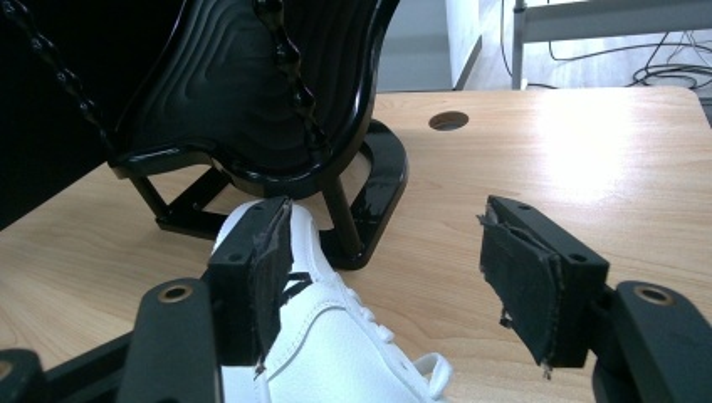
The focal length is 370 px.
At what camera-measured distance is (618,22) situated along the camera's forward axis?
1.406 metres

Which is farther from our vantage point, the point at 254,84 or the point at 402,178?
the point at 402,178

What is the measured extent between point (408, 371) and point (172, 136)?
0.977ft

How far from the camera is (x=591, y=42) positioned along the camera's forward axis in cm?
199.7

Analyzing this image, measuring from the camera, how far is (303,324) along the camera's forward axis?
0.537 feet

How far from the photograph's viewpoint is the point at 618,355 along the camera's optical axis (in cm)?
6.6

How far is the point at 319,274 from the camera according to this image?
0.192m

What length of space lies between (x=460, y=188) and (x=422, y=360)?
212mm

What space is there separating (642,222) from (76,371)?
347mm

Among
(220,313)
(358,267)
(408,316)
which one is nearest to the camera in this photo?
(220,313)

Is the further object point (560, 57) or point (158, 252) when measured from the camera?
point (560, 57)

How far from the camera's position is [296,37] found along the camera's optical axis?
1.069ft

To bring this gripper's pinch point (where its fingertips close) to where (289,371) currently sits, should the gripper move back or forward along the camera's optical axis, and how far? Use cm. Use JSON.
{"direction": "forward", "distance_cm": 3.9}

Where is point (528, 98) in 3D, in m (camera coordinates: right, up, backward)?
(0.217, 0.129, -0.456)

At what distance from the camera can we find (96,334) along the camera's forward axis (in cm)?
32.1

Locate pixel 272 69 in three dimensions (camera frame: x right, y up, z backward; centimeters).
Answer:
(-7.3, 11.7, -32.4)

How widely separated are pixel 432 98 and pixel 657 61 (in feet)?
6.034

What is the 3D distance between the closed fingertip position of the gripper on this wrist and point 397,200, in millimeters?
251

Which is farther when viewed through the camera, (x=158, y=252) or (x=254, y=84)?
(x=158, y=252)

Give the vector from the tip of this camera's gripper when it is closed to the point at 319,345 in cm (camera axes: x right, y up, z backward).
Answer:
(-2.4, -5.6, -4.6)

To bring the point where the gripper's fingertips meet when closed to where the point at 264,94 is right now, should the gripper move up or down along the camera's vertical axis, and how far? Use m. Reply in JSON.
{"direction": "up", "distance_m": 0.098}

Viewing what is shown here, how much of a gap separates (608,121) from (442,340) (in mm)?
308

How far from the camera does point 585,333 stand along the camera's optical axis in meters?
0.074

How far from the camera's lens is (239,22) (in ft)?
1.231

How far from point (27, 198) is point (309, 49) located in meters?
0.614

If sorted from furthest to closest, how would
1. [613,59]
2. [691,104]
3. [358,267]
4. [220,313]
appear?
[613,59] → [691,104] → [358,267] → [220,313]

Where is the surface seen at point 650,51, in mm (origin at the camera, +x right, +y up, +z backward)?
(1459, 741, -1791)
